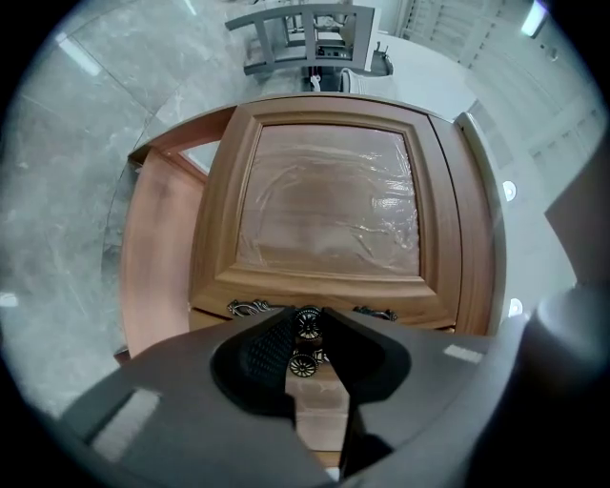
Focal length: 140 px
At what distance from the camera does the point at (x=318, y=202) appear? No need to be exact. 5 inches
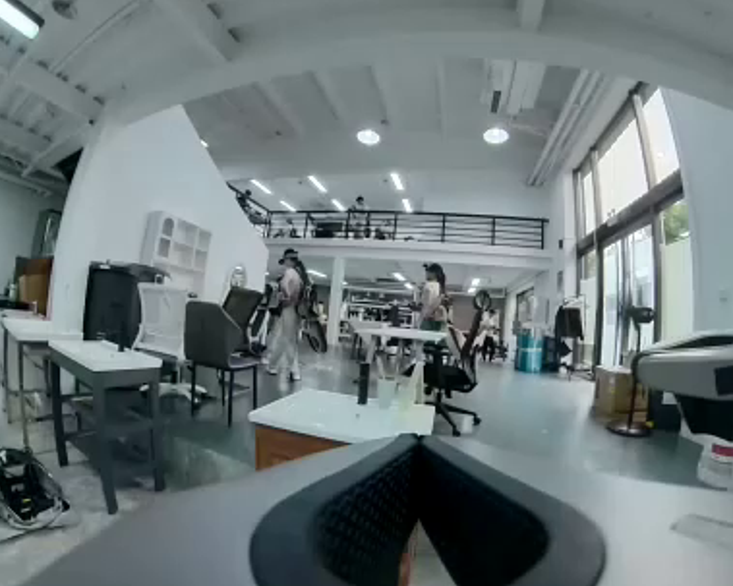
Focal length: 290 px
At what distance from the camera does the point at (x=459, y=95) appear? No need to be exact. 199 inches
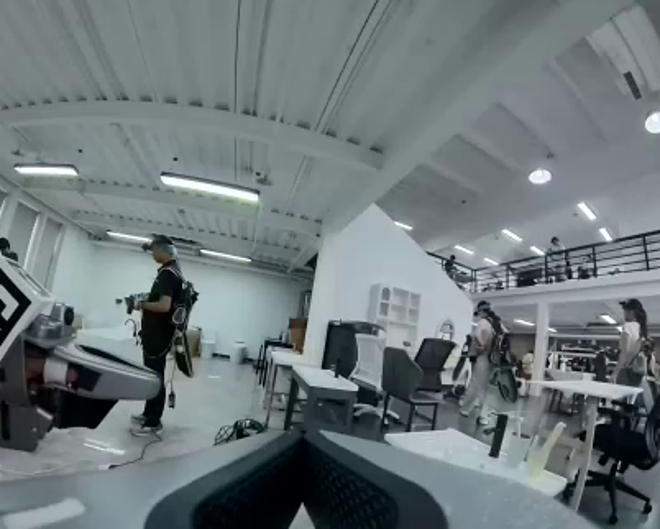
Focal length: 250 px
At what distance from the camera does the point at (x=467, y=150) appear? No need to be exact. 229 inches
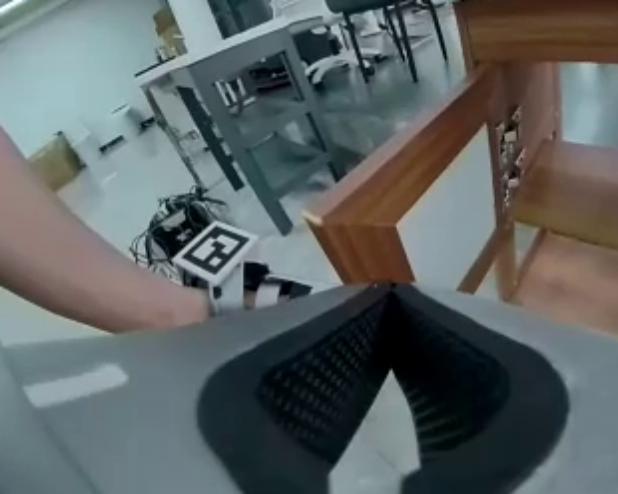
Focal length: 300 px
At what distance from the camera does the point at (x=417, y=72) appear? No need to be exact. 50 inches
